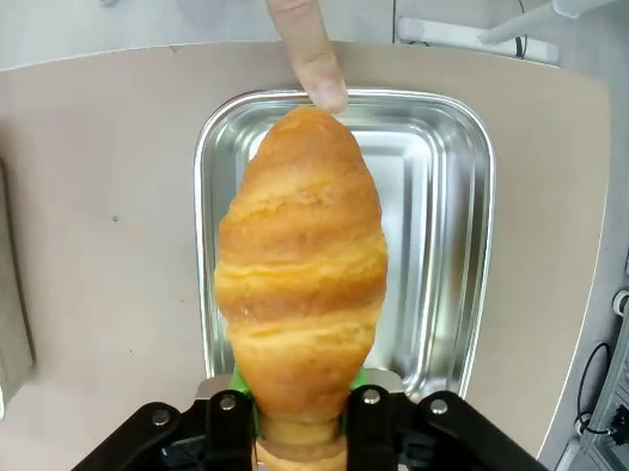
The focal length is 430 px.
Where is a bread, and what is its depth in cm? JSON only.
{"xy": [301, 270], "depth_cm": 11.3}
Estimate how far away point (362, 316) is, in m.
0.116
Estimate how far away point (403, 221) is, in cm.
22.9
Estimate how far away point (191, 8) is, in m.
1.009
